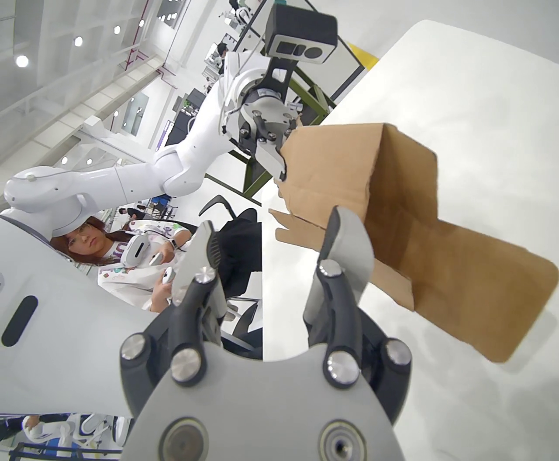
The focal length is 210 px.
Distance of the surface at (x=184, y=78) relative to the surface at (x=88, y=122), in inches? That's roughly 106.0 inches.
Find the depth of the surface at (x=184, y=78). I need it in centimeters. Roughly 562.0 centimeters from the viewpoint.
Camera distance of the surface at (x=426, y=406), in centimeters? It's roughly 19.4 centimeters from the lens.
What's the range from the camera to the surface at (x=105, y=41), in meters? Its depth is about 4.380 meters.
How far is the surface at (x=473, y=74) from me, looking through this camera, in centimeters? I'd estimate 27.8 centimeters.
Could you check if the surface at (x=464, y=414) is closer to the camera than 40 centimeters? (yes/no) Yes.
